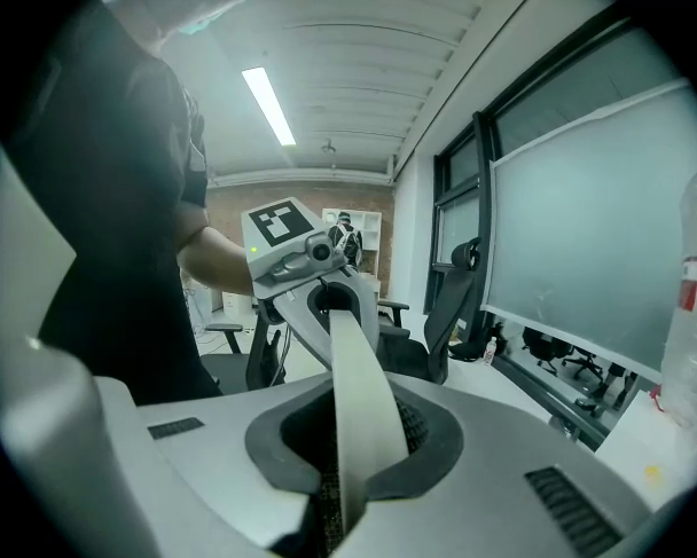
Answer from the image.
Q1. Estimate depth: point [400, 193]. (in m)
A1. ~2.8 m

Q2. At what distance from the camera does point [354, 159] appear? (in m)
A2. ~2.8 m

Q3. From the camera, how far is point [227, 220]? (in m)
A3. ~3.0 m

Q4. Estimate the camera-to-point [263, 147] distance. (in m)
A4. ~2.3 m

